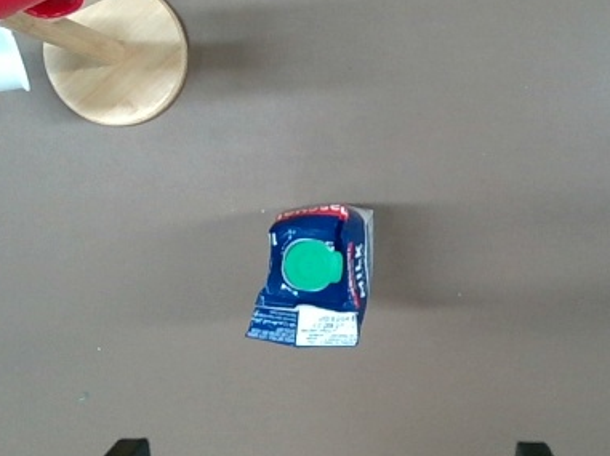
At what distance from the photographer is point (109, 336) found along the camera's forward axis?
0.61 m

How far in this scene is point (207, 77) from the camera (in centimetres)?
56.8

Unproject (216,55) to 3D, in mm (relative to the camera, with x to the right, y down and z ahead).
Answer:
(-76, -153, 565)

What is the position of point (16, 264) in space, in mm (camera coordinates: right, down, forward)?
(-268, 35, 609)

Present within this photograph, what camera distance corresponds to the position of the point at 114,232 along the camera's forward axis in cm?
59.5

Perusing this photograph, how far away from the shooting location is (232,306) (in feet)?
1.94

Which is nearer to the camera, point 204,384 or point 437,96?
point 437,96

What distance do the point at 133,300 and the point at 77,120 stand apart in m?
0.17

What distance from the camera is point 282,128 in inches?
22.28

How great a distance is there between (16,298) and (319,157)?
31.6 cm

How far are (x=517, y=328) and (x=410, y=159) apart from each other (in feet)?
0.62

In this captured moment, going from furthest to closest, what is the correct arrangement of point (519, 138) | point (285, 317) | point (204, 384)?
1. point (204, 384)
2. point (519, 138)
3. point (285, 317)

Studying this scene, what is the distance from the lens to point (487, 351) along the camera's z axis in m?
0.57

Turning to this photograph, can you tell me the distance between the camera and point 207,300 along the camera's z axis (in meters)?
0.59

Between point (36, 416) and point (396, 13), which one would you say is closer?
point (396, 13)

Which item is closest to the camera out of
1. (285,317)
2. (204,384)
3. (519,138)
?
(285,317)

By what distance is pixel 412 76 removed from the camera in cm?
54.7

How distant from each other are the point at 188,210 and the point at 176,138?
2.59 inches

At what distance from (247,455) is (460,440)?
208mm

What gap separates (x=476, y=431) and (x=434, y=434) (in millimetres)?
40

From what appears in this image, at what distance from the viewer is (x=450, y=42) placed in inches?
21.26

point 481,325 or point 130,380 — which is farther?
point 130,380

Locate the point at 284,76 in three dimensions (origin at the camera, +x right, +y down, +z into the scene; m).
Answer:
(-0.017, -0.135, 0.560)
